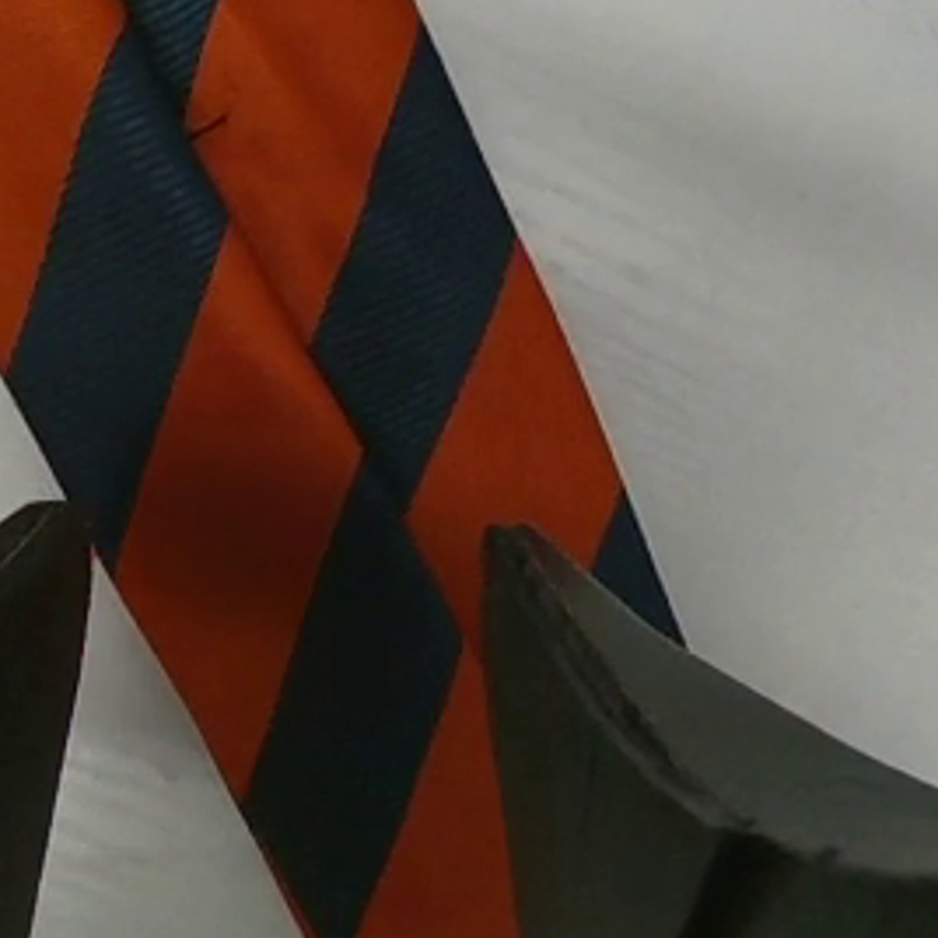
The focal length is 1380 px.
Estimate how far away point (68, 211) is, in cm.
16.5
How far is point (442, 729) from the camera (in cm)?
17.3
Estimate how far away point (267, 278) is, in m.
0.17
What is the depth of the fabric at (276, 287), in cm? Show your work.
True span ≈ 6.3 cm
Edges: (30, 424), (487, 172)
Span in pixels = √((487 − 30)² + (424 − 172)²) = 522 px
Depth = focal length × true span ÷ span in pixels = 1380 × 6.3 ÷ 522 = 16.7 cm
